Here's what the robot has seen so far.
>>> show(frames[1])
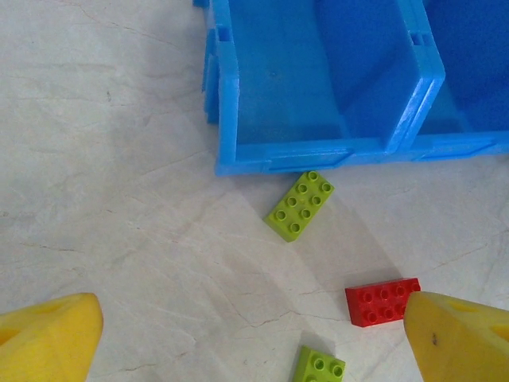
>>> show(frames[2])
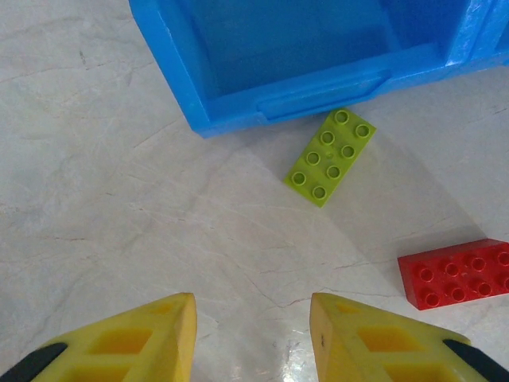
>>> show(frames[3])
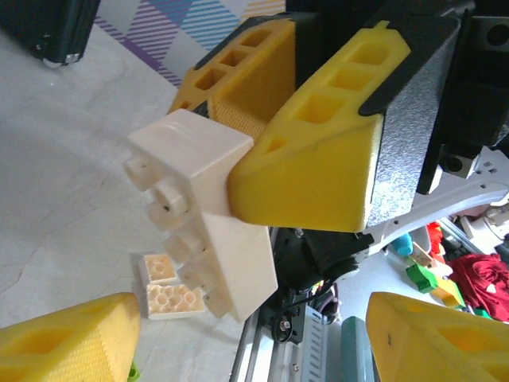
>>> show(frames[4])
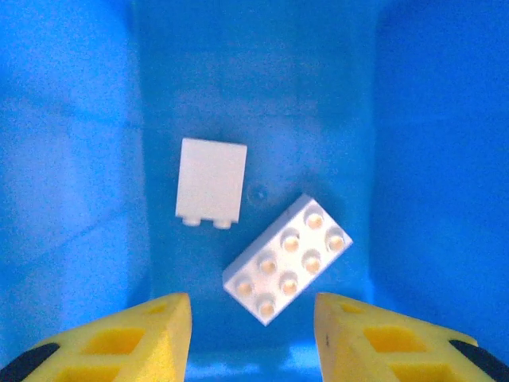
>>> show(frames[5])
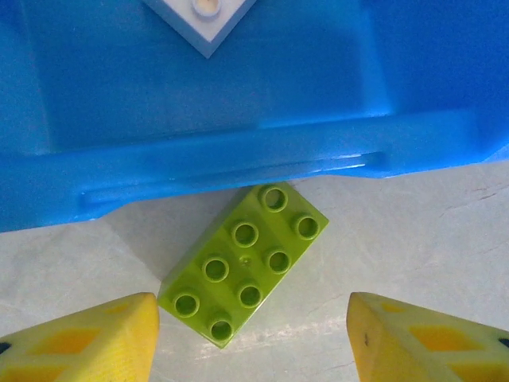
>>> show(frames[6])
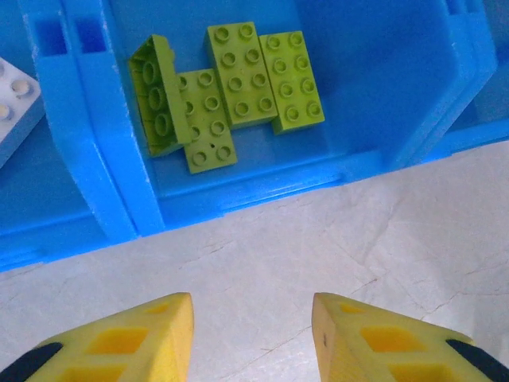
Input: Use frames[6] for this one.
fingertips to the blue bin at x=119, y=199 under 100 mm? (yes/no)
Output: Yes.
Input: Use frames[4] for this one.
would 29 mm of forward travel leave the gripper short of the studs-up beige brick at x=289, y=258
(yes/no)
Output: Yes.
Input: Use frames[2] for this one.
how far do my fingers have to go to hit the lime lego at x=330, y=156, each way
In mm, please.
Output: Right: 52 mm, up: 4 mm, forward: 126 mm.
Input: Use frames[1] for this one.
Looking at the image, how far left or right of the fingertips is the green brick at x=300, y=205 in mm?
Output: Right: 44 mm.
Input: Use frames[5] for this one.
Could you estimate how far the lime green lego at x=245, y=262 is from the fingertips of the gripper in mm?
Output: 23 mm.
